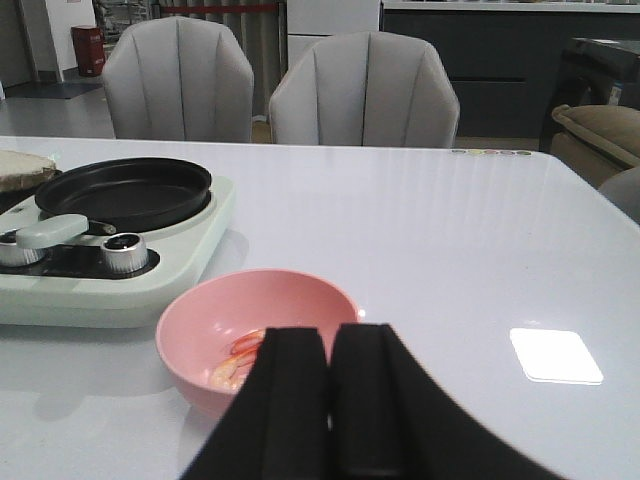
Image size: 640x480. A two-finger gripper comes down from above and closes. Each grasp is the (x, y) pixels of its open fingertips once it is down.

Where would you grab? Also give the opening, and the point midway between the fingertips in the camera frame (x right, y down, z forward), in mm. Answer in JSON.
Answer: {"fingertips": [[88, 265], [162, 253]], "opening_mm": 54, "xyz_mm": [-150, 24, 389]}

